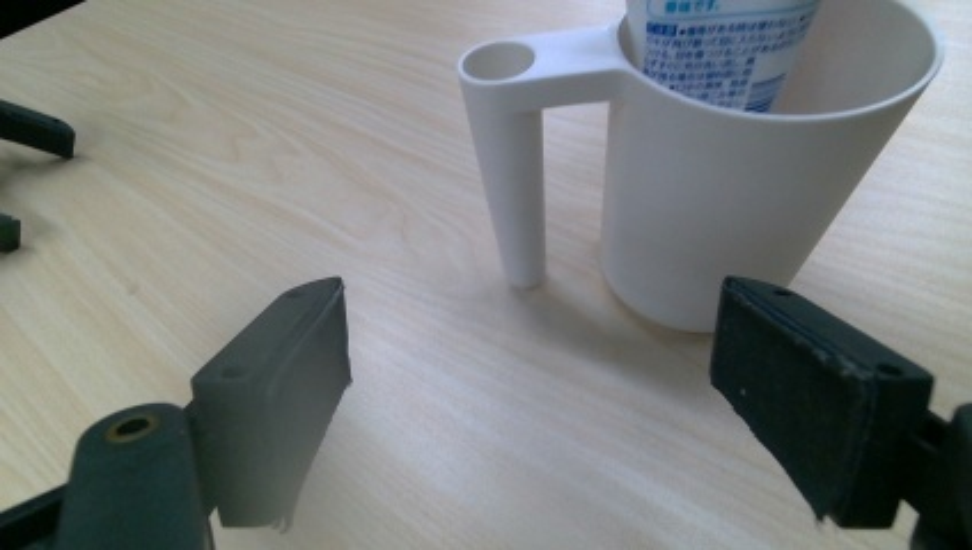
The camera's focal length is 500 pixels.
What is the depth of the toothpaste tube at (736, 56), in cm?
12.0
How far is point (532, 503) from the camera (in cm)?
15.6
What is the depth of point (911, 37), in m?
0.125
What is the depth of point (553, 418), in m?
0.172
